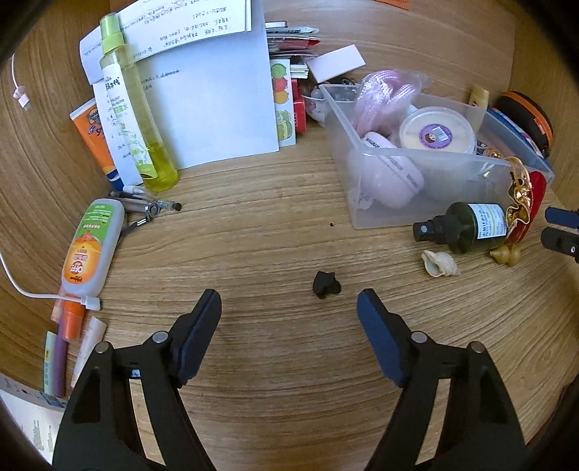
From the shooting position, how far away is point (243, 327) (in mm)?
126

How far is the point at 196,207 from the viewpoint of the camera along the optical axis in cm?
19.8

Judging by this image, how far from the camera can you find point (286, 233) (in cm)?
17.0

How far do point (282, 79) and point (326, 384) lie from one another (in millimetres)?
266

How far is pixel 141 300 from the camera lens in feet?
0.452

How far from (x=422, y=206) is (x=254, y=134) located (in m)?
0.186

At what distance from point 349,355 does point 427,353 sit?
0.060 metres

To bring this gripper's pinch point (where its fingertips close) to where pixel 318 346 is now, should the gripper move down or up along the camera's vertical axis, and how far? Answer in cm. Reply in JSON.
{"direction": "down", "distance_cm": 3.0}

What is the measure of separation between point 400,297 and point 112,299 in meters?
0.222

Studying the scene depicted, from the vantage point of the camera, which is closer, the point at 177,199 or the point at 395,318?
the point at 395,318

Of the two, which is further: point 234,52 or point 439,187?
point 234,52

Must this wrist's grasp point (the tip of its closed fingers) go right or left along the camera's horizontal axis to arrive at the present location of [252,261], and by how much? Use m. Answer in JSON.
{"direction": "left", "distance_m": 0.026}

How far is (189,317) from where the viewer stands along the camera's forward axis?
8.1 cm

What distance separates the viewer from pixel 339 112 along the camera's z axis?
147 millimetres

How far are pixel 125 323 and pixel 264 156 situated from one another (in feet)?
0.717

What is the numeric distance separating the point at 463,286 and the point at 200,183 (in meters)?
0.263

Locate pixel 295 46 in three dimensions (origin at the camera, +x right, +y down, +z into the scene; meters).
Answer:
(0.006, -0.192, 0.168)

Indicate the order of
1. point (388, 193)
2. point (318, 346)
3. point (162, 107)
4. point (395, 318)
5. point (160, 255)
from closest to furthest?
point (395, 318), point (318, 346), point (388, 193), point (160, 255), point (162, 107)

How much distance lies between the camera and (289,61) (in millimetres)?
182

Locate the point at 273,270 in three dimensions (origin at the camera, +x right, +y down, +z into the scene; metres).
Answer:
(-0.011, 0.024, 0.151)

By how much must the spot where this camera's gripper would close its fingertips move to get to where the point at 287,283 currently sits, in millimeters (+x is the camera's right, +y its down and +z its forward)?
(-1, -2, 13)

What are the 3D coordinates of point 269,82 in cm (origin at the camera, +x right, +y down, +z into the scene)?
(-2.0, -15.2, 18.6)

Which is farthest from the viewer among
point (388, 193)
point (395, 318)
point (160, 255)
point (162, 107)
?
point (162, 107)

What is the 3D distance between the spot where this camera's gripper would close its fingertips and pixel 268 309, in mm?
18

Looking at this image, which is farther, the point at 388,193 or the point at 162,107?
the point at 162,107

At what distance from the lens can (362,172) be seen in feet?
0.404

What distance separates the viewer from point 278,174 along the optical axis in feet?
0.719
